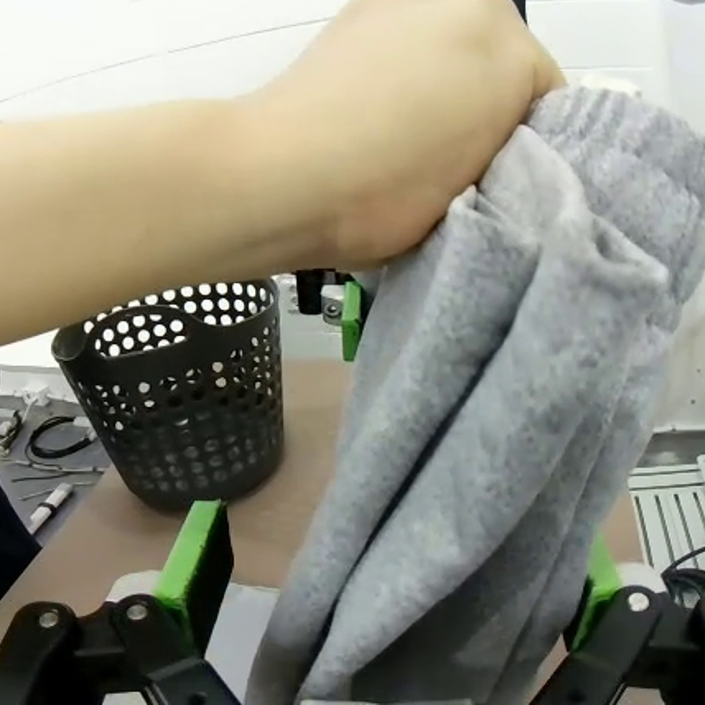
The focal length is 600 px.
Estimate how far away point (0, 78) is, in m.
1.905
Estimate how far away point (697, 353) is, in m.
1.585
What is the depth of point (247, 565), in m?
0.515
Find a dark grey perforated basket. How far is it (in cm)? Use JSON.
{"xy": [175, 374], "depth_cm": 50.5}
